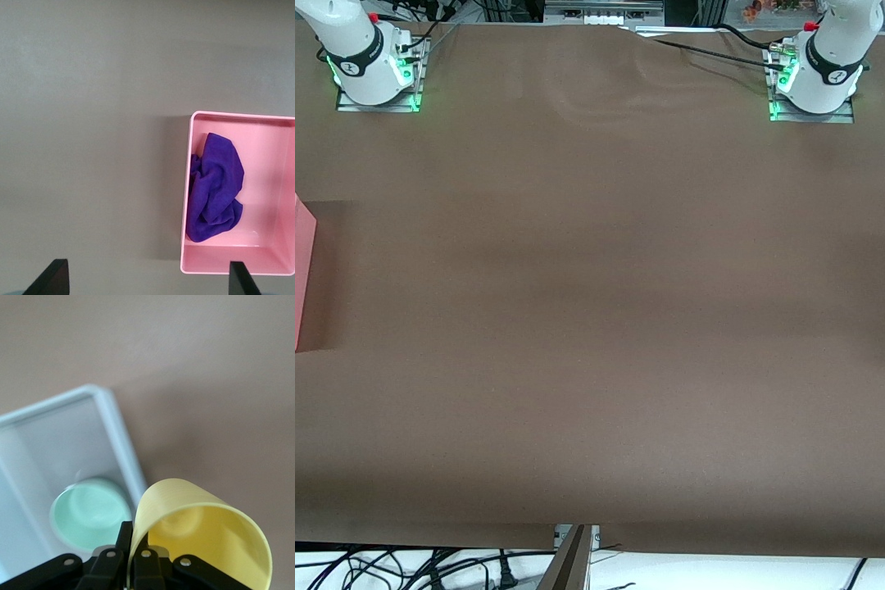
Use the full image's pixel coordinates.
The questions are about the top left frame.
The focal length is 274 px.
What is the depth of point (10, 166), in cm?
58.0
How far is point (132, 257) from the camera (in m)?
0.640
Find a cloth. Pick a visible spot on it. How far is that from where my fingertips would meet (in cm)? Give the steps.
Where the fingertips would meet: at (151, 266), depth ≈ 16.4 cm
Cloth: at (216, 187), depth ≈ 57.4 cm
Forward = object depth − fingertip depth = 57.4 − 16.4 = 41.0 cm
Right of the fingertips ≈ 10.9 cm
Down from the fingertips ≈ -1.7 cm
Distance = √(forward² + right² + down²) = √(41.0² + 10.9² + (-1.7)²) = 42.5 cm
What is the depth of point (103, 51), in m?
0.541
